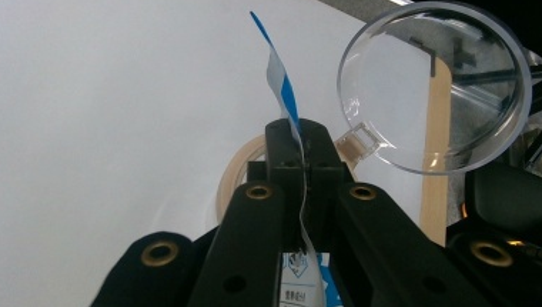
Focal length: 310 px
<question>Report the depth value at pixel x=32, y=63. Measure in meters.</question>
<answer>Depth: 0.244 meters.</answer>
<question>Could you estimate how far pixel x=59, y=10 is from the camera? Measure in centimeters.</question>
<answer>Maybe 26.6 centimeters.</answer>
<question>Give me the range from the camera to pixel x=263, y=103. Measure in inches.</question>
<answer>Its depth is about 11.3 inches.</answer>
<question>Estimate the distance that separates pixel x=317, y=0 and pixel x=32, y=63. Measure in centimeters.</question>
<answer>Looks like 28.5 centimeters.</answer>
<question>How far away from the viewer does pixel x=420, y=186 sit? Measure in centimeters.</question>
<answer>Close to 30.4 centimeters.</answer>
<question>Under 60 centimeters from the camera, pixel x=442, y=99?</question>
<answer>Yes</answer>
